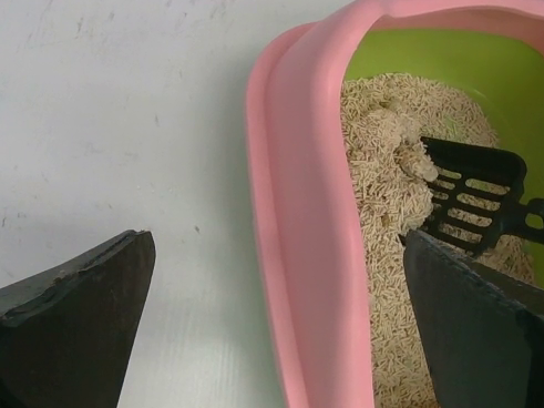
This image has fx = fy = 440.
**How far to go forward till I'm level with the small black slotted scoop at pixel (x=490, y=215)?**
10 cm

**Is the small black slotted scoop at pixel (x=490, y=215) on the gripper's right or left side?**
Right

